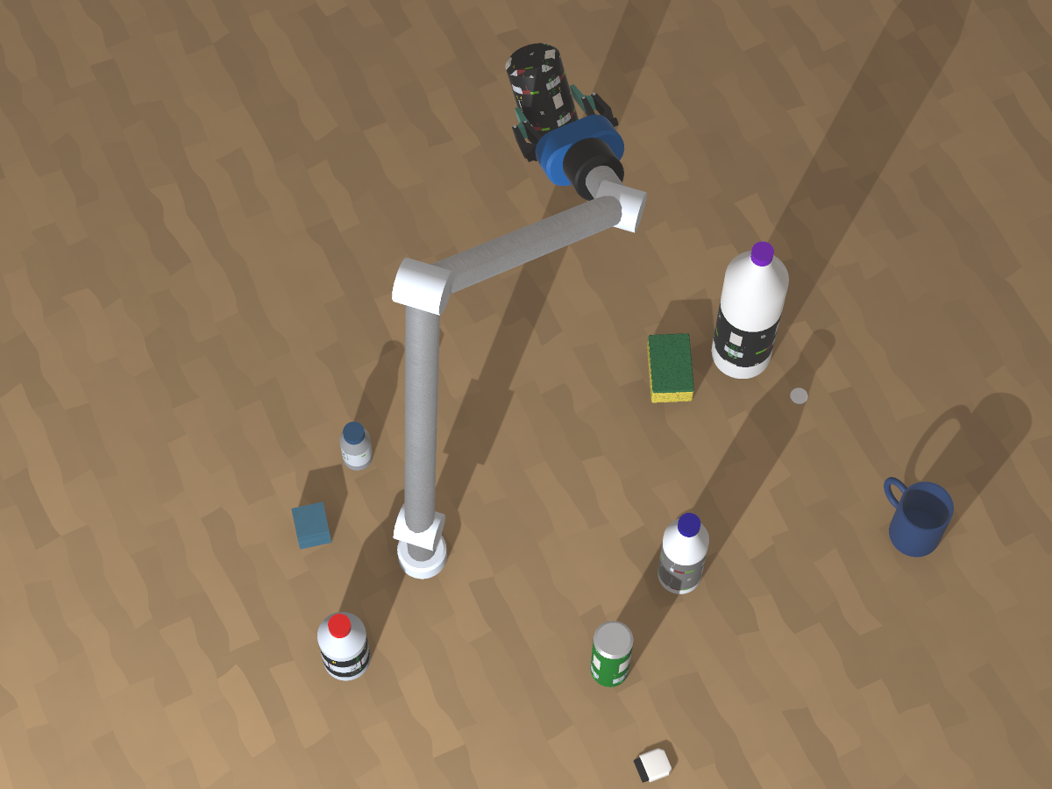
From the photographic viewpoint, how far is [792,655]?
3.058m

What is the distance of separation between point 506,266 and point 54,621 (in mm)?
917

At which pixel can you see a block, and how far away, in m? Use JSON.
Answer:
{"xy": [311, 525], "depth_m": 3.086}

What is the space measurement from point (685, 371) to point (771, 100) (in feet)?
1.673

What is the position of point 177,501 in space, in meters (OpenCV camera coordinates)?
(-0.497, 0.152, 3.150)

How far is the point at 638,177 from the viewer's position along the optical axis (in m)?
3.376

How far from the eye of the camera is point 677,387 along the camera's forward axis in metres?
3.184

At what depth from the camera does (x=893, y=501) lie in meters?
3.124

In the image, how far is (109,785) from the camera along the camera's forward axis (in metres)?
2.977

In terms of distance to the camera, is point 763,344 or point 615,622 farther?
point 763,344

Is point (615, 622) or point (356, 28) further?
point (356, 28)

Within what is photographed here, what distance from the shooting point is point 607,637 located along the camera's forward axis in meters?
2.927

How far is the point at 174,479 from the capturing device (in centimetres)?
316.3

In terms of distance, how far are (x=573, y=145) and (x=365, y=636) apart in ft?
2.338

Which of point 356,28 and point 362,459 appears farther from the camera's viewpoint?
point 356,28

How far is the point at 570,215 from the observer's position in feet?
8.806

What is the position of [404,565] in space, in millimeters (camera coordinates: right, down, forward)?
(-169, 239, 3077)

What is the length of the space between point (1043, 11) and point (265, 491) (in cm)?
145.2
